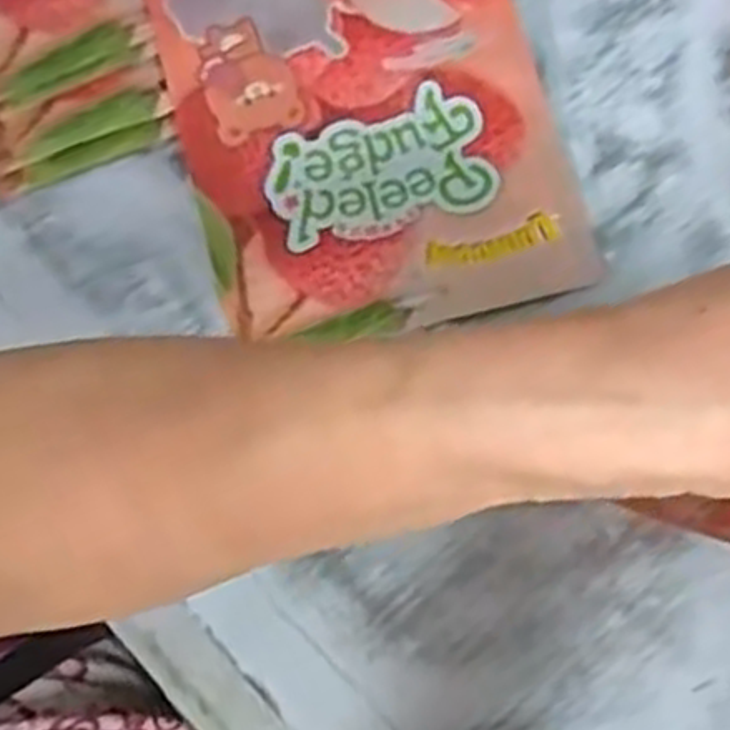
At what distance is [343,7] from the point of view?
0.502m

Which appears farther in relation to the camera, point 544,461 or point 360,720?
point 360,720

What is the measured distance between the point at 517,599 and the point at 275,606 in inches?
3.61

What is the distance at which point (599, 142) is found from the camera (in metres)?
0.491

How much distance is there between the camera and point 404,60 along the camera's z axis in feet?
1.633

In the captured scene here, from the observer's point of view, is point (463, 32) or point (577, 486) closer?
point (577, 486)

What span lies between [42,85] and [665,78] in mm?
275

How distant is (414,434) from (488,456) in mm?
16

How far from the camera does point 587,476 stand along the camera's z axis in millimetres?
211

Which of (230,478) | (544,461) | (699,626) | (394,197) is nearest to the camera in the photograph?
(544,461)

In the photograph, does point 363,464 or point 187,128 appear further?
point 187,128

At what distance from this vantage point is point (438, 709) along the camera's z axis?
402 mm

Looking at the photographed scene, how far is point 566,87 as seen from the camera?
1.655 feet

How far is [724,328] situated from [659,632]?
23.2cm

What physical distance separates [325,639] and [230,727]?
4.6 centimetres

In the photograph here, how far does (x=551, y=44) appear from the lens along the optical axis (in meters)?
0.514

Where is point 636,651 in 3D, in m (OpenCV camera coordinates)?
(0.100, 0.105, 0.402)

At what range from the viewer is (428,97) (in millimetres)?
495

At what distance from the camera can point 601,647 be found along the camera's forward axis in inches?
15.89

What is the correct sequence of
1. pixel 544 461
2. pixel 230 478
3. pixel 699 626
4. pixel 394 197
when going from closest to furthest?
pixel 544 461
pixel 230 478
pixel 699 626
pixel 394 197

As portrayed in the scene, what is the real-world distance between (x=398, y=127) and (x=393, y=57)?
3.1 cm

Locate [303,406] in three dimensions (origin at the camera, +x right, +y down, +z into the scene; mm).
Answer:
(-13, 9, 237)

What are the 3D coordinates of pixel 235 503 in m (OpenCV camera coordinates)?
(-0.029, 0.031, 0.254)
